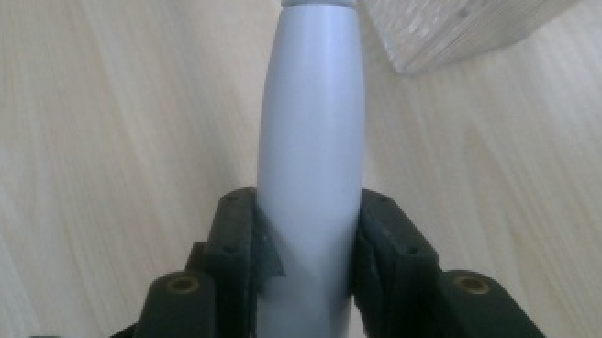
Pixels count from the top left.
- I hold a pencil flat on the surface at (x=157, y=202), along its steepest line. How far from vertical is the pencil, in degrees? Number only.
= 90
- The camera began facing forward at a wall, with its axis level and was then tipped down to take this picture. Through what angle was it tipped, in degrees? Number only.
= 74
